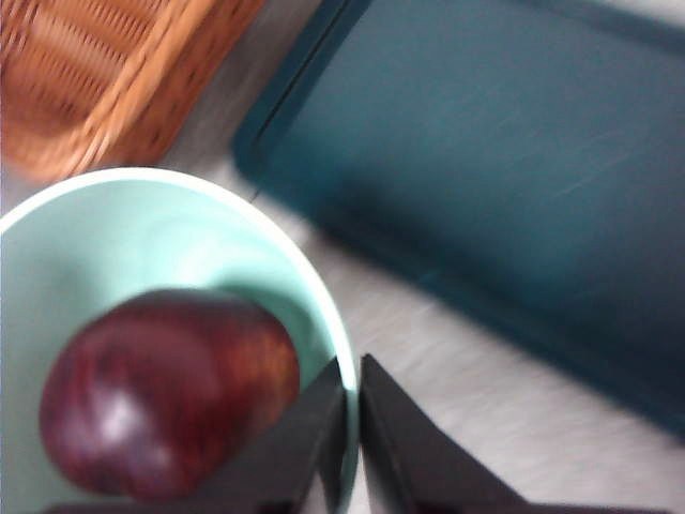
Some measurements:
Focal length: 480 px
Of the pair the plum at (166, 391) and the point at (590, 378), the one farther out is the point at (590, 378).
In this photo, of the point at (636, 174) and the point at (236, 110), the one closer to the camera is the point at (636, 174).
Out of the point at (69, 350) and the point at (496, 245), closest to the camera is the point at (69, 350).
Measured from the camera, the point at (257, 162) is 10.1 inches away.
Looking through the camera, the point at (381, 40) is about 10.1 inches away.
